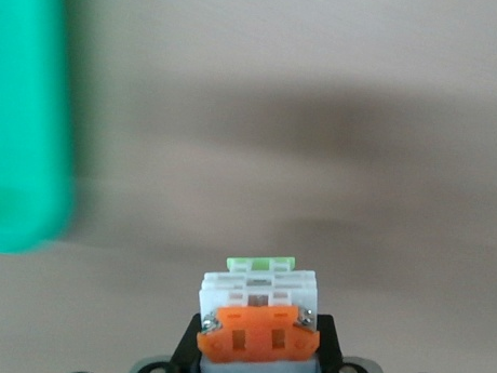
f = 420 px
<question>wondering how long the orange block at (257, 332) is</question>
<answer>Approx. 3.6 cm.</answer>
